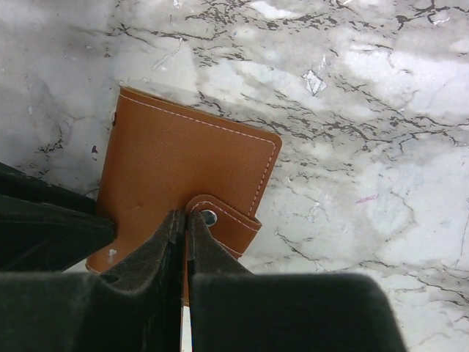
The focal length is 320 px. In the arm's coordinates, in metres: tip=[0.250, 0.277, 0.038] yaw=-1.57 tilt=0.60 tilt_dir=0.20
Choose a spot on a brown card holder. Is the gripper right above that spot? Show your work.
Brown card holder: pixel (190, 160)
Where the gripper would land: (194, 200)
Error right in the image ~ 0.000 m
Error up in the image ~ 0.024 m
Image right, in the arm's axes = (cos(yaw), sin(yaw)) = (cos(-1.57), sin(-1.57)) = (0.001, -1.000)
Image up, in the arm's axes = (-sin(yaw), cos(yaw)) = (1.000, 0.001)
Move = error right * image right + error up * image up = 0.000 * (0.001, -1.000) + 0.024 * (1.000, 0.001) = (0.024, 0.000) m
New position = tip + move = (0.250, 0.277) + (0.024, 0.000) = (0.274, 0.277) m
Distance to move = sqrt(0.024**2 + 0.000**2) = 0.024 m
Lined up (within 0.02 m)? 0.024 >= 0.02, so no
